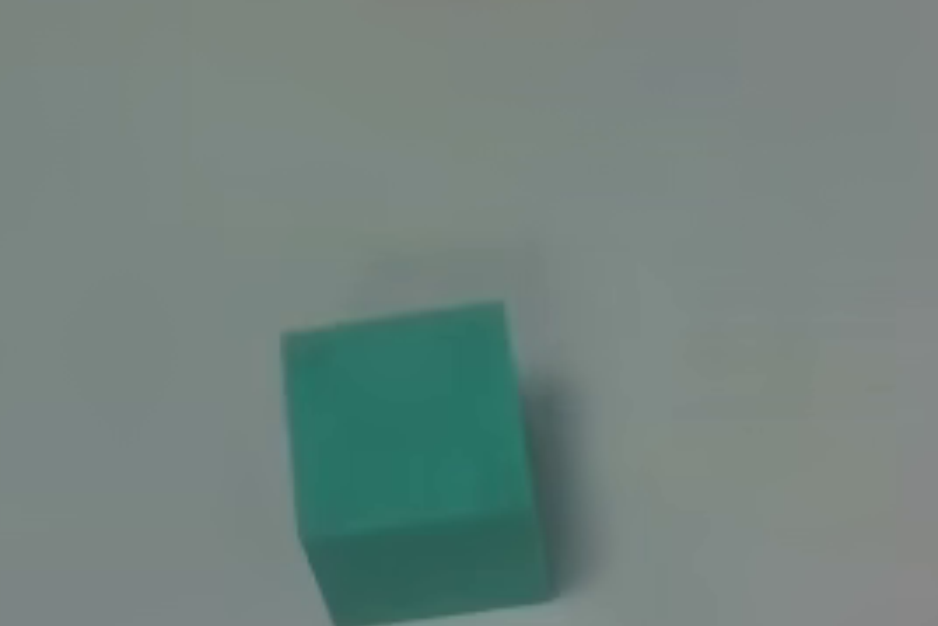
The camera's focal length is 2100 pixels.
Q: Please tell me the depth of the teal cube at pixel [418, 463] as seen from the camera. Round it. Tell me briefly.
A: The range from the camera to the teal cube at pixel [418, 463] is 14 in.
